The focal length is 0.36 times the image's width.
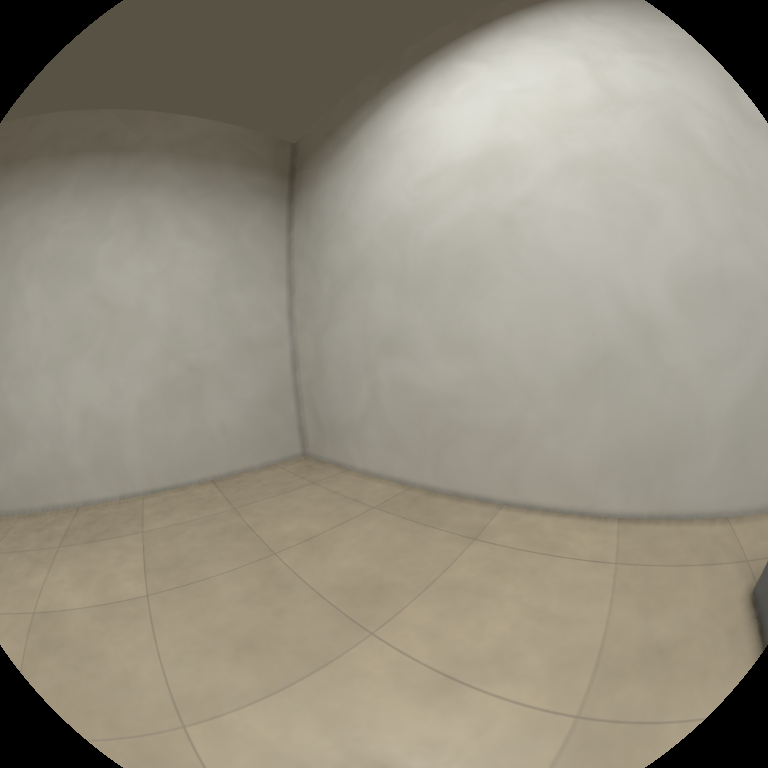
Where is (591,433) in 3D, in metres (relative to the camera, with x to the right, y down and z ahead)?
(0.652, 0.156, 0.703)

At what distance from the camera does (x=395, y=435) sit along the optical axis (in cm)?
128.4

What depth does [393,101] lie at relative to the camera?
102.9 centimetres

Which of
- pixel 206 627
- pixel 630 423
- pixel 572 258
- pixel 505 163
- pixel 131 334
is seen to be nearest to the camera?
pixel 206 627

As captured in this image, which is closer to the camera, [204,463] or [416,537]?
[416,537]

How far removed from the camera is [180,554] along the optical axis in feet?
2.132

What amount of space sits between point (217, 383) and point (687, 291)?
85.02 inches

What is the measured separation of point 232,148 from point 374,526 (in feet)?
8.622

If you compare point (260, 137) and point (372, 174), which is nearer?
point (372, 174)

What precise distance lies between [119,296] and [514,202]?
1.951 metres

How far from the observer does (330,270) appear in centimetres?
150.9

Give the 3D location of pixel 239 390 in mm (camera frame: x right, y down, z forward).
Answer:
(-893, 40, 1574)

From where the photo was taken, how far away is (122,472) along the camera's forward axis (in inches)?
39.20

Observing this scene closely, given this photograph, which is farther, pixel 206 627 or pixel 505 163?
pixel 505 163

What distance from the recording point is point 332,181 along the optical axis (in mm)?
1441

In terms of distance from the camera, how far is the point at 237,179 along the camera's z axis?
1467mm

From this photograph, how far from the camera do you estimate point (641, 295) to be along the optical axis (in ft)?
1.792

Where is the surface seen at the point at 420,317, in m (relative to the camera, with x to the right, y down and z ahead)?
(0.150, -0.273, 1.123)

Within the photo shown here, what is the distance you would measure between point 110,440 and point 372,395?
1.484 metres

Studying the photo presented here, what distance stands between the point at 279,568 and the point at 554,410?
984 mm

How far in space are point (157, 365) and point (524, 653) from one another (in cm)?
187.1

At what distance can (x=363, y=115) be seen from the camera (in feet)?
3.925

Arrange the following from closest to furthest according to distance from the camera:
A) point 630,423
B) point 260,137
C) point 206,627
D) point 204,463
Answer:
point 206,627 → point 630,423 → point 204,463 → point 260,137
